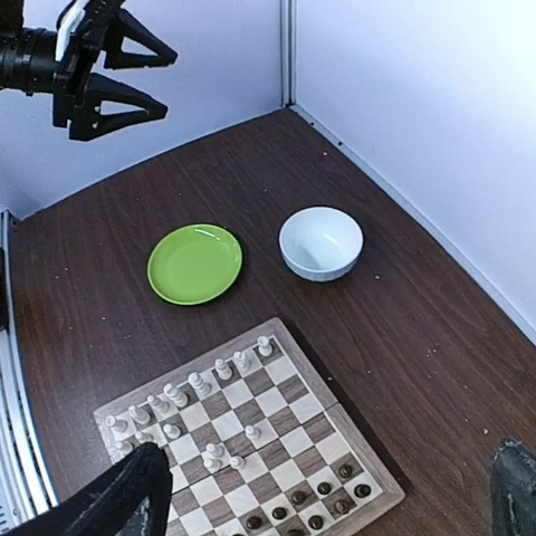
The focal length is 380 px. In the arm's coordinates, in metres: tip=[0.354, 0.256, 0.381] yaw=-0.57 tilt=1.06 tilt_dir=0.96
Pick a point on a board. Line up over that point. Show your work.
Board: at (279, 402)
Where the gripper would land: (307, 500)
Error right in the image ≈ -0.033 m
Error up in the image ≈ 0.119 m
Image right, in the arm's axes = (cos(yaw), sin(yaw)) = (cos(-0.57), sin(-0.57)) = (0.842, -0.540)
Image up, in the arm's axes = (-sin(yaw), cos(yaw)) = (0.540, 0.842)
Move = error right × image right + error up × image up = -0.033 × (0.842, -0.540) + 0.119 × (0.540, 0.842) = (0.036, 0.118) m
New position = tip + move = (0.354, 0.256) + (0.036, 0.118) = (0.390, 0.374) m
Distance to move = √(0.036² + 0.118²) = 0.123 m
Already lined up (within 0.02 m)? 0.123 ≥ 0.02, so no
